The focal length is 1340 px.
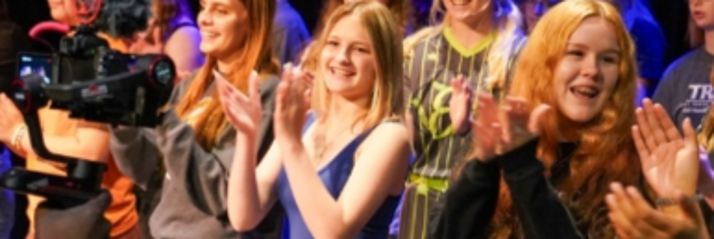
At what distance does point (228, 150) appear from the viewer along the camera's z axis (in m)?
3.16

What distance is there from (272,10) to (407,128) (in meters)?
0.72

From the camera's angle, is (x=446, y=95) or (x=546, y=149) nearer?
(x=546, y=149)

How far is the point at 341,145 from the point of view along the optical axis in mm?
2855

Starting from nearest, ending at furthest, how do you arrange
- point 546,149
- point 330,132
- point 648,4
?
point 546,149 < point 330,132 < point 648,4

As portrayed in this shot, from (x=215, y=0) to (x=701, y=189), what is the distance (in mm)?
1394

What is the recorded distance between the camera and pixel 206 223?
318 cm

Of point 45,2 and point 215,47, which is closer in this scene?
point 215,47

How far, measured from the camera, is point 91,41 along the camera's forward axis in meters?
2.05

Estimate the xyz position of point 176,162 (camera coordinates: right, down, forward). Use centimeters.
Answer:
(-41, 10, 301)

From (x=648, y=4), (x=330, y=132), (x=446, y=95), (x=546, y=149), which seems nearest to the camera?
(x=546, y=149)

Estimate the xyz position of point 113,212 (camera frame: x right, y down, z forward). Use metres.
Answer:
(-0.64, 0.24, 3.51)

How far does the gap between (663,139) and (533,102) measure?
1.14ft

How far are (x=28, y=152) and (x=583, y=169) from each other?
153cm

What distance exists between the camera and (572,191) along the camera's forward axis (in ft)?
7.93

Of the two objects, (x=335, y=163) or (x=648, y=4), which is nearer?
(x=335, y=163)

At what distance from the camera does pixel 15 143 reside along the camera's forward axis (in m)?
3.03

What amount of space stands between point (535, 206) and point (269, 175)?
0.83 m

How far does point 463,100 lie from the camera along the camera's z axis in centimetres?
251

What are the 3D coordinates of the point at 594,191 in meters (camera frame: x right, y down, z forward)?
(0.42, 0.13, 2.40)

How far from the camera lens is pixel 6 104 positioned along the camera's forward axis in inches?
116

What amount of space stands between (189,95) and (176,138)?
1.23 ft

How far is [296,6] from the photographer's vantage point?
565 centimetres
